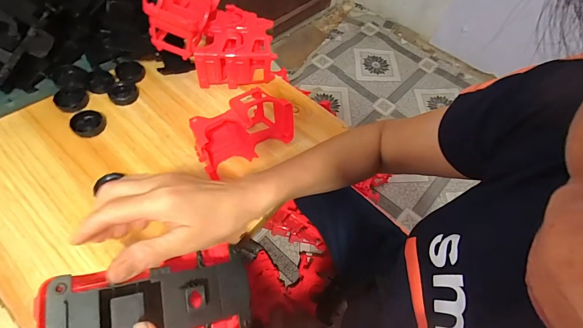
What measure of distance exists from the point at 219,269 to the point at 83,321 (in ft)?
0.347

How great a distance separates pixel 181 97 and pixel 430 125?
42.5 centimetres

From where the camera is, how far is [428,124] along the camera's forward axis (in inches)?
13.26

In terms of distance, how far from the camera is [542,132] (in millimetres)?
210

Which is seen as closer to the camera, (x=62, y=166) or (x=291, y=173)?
(x=291, y=173)

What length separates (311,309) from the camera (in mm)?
856

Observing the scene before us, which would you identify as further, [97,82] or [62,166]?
[97,82]

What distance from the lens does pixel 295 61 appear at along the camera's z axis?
1611 millimetres

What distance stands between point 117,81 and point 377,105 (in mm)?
1067

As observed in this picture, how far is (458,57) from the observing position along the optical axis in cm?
163.6

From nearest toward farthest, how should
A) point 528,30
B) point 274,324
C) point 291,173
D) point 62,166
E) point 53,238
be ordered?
point 291,173 → point 53,238 → point 62,166 → point 274,324 → point 528,30

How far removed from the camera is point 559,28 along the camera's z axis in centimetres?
133.3

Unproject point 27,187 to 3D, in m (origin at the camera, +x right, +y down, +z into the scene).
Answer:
(-0.372, 0.033, 0.450)

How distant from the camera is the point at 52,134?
50.1 centimetres

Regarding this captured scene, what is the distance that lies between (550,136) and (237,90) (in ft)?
1.608

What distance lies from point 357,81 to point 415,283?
127.7 centimetres

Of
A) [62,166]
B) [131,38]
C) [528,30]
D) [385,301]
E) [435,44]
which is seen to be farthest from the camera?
[435,44]

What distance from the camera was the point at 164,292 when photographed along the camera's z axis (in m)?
0.260

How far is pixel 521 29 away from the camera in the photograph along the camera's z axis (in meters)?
1.453

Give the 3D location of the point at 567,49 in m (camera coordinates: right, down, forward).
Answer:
(1.169, -0.485, 1.335)

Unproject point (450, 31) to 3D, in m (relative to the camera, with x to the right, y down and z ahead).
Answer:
(0.782, -0.652, 1.557)

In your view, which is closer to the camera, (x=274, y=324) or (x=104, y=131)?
(x=104, y=131)

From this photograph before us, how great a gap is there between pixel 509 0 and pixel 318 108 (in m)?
1.350
